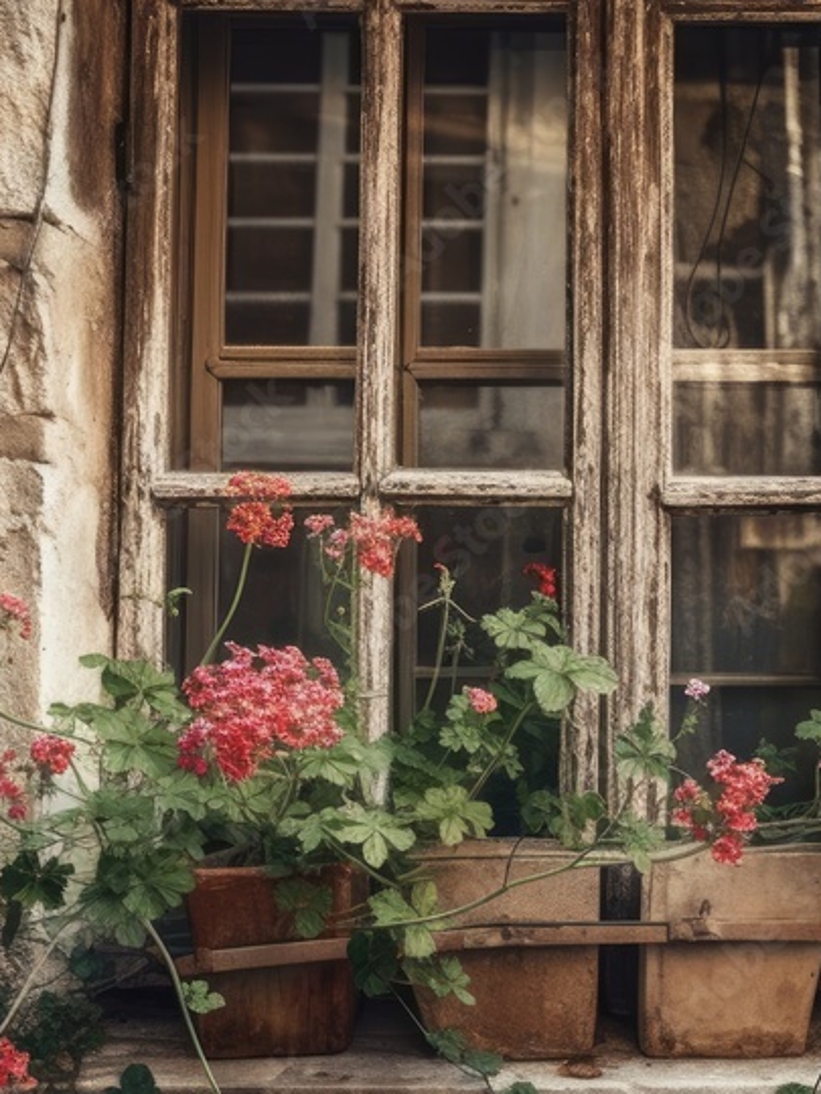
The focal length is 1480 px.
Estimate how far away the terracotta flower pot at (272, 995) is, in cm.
199.4
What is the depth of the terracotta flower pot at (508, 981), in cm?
203.5
